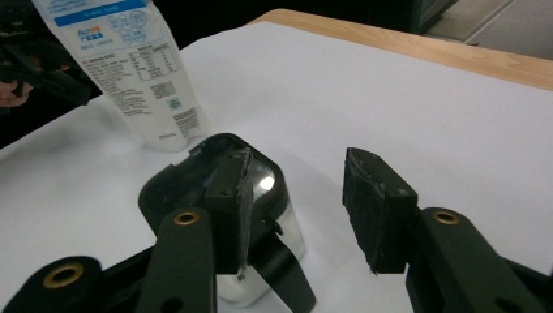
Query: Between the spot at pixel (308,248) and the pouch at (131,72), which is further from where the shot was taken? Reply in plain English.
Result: Farther: the pouch at (131,72)
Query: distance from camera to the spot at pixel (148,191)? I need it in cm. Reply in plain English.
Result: Somewhere near 17.3 centimeters.
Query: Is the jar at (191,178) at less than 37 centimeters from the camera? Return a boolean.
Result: true
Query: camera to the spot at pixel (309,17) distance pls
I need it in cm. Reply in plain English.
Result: 53.1 centimeters, roughly.
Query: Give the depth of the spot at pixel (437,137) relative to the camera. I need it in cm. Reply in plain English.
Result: About 25.2 centimeters from the camera.
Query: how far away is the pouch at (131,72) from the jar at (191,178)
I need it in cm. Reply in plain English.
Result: Roughly 14.9 centimeters.
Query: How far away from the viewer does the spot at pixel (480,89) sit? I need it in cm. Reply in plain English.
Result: Estimated at 28.1 centimeters.
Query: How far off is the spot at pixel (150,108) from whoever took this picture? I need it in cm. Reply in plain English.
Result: Somewhere near 28.5 centimeters.
